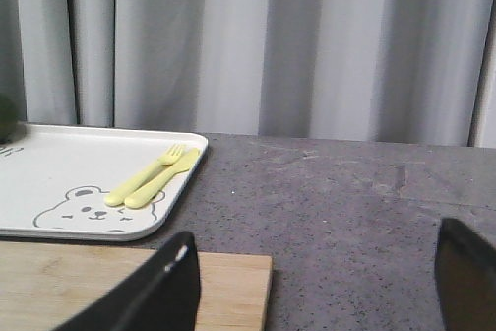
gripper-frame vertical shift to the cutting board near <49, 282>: 167 millimetres down
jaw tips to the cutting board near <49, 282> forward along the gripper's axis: 206 millimetres
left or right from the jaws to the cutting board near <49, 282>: left
